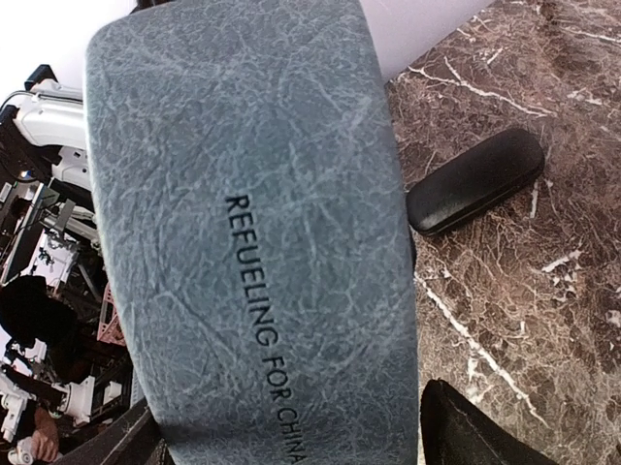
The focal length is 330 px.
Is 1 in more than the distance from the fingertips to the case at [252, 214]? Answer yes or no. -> No
